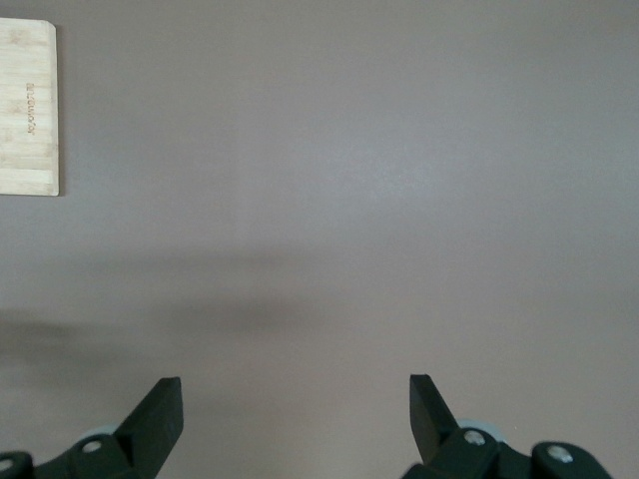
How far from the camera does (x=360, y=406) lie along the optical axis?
59.7 centimetres

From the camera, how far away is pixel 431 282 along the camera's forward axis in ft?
1.907

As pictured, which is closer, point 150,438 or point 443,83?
point 150,438

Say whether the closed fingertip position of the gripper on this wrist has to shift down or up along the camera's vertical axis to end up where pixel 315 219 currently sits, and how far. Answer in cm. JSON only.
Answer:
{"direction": "up", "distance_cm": 9.2}

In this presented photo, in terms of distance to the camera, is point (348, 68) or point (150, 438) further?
point (348, 68)

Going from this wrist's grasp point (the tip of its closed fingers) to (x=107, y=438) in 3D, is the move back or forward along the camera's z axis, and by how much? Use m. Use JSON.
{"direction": "back", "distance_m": 0.059}

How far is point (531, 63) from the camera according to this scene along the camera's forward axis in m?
0.555

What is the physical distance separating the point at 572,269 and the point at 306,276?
0.405 m

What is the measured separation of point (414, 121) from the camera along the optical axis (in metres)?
0.560

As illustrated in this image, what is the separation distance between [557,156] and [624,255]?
18.6cm

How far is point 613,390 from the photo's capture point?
23.59 inches

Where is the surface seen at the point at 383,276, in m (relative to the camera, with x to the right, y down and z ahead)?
(0.093, 0.054, 0.579)

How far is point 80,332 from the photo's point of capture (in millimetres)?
581

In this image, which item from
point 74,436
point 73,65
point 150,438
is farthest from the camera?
point 74,436

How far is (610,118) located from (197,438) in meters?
0.789

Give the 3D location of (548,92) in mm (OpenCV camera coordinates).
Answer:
(331, -217, 558)

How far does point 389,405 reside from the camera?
1.959 feet

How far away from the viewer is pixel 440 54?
0.552 m

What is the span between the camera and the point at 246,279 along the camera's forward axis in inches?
22.72

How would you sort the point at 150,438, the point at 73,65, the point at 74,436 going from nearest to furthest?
the point at 150,438, the point at 73,65, the point at 74,436

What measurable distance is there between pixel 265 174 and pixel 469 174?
0.986 ft

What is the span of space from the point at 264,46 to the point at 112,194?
0.307m

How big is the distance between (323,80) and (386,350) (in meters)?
0.412

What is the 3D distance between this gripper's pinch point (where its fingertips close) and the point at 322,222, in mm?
417

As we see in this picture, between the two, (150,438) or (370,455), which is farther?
(370,455)

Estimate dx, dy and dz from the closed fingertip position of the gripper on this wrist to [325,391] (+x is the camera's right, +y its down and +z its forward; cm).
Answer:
(1.7, 17.2, 43.0)

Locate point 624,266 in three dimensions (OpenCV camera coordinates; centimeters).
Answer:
(46.0, 3.9, 58.2)
